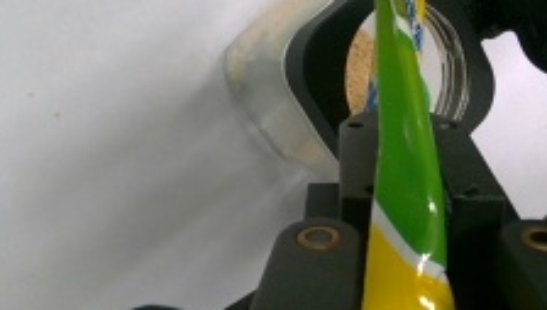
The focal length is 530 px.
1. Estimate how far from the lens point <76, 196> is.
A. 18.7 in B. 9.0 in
B
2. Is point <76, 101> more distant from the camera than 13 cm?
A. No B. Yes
B
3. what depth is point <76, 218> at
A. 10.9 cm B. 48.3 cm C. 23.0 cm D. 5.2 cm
C
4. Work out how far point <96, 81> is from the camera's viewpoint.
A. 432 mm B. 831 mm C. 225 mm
C
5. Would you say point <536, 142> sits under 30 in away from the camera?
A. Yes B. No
A
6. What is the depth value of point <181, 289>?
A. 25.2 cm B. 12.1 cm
A
